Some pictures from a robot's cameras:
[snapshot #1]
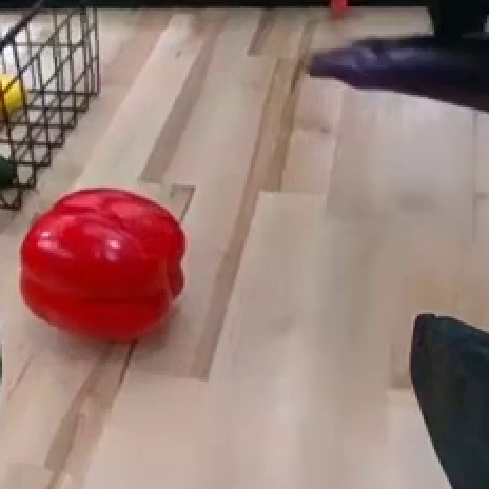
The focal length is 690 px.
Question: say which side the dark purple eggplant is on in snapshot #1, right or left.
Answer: Right.

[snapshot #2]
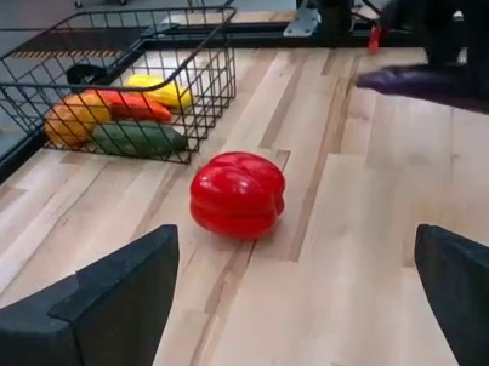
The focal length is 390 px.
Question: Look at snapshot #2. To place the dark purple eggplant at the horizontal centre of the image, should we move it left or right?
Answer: Left.

